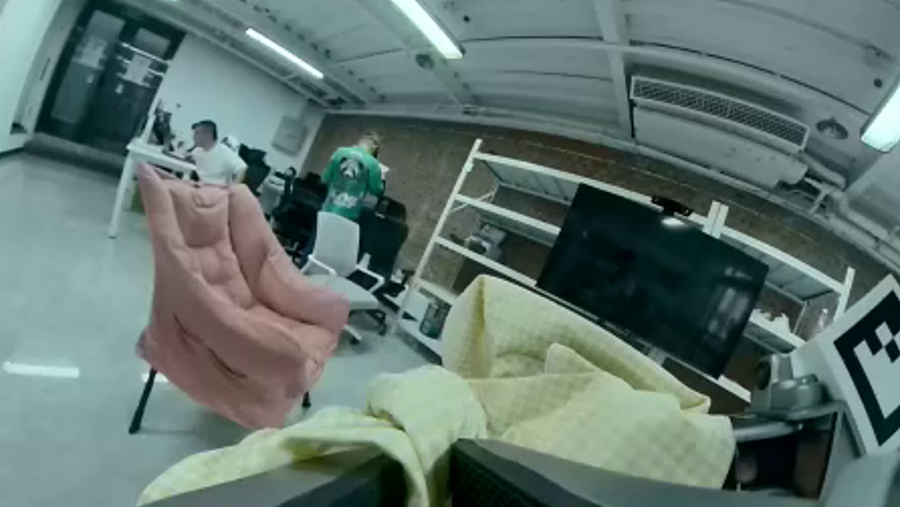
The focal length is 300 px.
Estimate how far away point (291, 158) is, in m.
5.075
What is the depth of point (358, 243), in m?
2.380
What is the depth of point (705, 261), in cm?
135.5
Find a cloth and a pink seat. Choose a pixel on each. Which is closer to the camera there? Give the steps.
Cloth: pixel (352, 176), depth ≈ 248.4 cm
Pink seat: pixel (243, 334), depth ≈ 67.0 cm
Compare the depths: 67.0 < 248.4
Answer: pink seat
